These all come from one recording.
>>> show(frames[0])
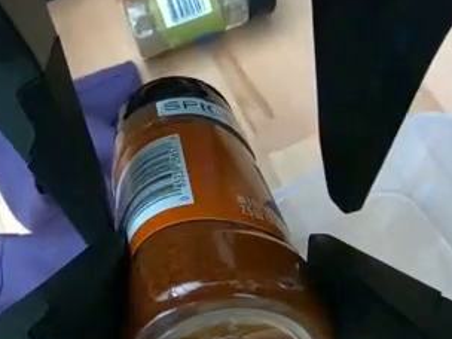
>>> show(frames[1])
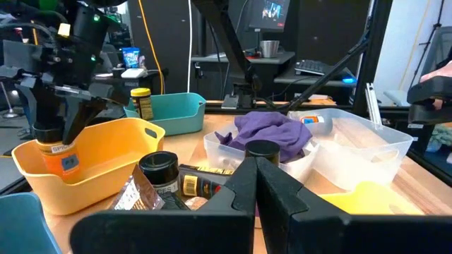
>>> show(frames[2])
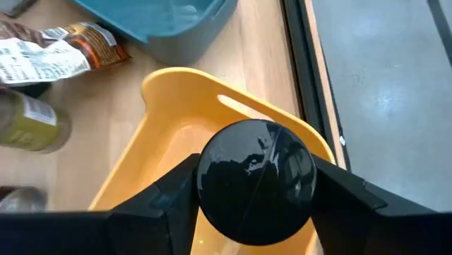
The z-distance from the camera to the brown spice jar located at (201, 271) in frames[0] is 79 mm.
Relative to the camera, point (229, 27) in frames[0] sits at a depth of 337 mm.
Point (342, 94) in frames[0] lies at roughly 110 mm from the camera.
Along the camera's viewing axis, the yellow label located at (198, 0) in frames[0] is 319 mm out.
